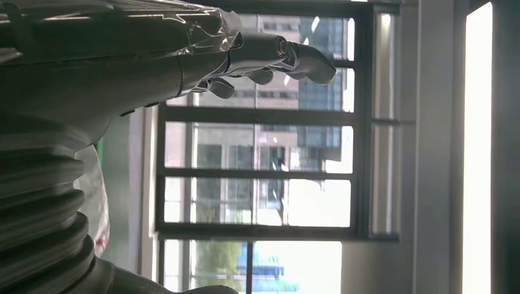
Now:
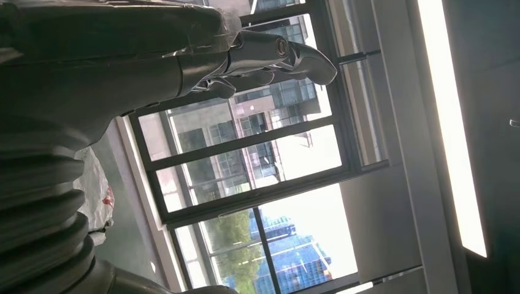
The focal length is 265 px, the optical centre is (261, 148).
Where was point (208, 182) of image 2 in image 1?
[212, 200]
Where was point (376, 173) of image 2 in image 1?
[383, 244]
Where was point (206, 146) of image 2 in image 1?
[220, 164]
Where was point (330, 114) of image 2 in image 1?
[350, 171]
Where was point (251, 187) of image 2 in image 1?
[252, 218]
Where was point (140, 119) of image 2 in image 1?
[166, 122]
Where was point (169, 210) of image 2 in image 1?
[166, 219]
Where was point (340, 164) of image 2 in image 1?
[347, 225]
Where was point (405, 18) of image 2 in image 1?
[449, 97]
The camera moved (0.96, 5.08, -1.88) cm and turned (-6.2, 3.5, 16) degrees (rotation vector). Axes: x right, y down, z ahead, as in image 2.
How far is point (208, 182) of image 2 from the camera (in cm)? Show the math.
In image 1: (212, 200)
Lens distortion: small
With the camera's turn undone = (212, 200) rotated by (6.2, -3.5, -16) degrees = (209, 185)
Shift in y = 185 − 182 = 3 px, too small to triangulate
Depth by eye ≈ 283.8 cm
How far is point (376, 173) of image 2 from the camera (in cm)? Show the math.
In image 1: (383, 244)
Lens distortion: small
With the camera's turn undone = (383, 244) rotated by (6.2, -3.5, -16) degrees = (378, 178)
Shift in y = 178 − 173 = 5 px, too small to triangulate
Depth by eye ≈ 286.2 cm
